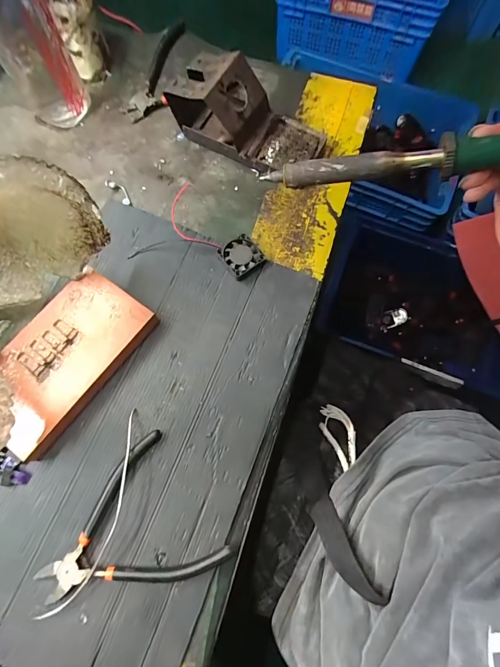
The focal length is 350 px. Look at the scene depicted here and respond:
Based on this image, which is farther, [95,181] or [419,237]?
[419,237]

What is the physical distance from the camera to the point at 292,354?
35.4 cm

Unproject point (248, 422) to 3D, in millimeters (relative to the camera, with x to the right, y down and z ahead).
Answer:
(-2, 84, 335)

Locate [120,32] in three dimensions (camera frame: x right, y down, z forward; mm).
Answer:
(-178, -414, 487)

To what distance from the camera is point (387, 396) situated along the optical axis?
1.591 feet

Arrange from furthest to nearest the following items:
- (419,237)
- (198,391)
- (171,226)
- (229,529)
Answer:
(419,237)
(171,226)
(198,391)
(229,529)

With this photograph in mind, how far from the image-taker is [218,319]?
1.211ft

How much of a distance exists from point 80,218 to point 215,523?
29.2 cm

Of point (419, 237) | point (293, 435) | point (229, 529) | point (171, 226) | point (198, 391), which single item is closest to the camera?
point (229, 529)

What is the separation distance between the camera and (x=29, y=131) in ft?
1.446

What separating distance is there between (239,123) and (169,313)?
0.716ft

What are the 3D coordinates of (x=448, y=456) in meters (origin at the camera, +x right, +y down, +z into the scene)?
(0.218, 0.135, 0.389)

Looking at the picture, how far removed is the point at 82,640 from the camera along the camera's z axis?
0.283 meters

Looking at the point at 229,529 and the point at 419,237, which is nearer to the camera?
the point at 229,529

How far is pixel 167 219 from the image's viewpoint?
39.9 centimetres

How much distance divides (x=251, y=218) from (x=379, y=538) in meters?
0.350

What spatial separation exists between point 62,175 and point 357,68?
1272 millimetres

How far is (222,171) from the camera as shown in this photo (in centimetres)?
42.2

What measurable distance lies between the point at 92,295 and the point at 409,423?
406 millimetres

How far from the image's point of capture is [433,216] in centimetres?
91.9

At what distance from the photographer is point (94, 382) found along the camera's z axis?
333mm

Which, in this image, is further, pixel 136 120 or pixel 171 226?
pixel 136 120

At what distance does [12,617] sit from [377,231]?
99.7 centimetres
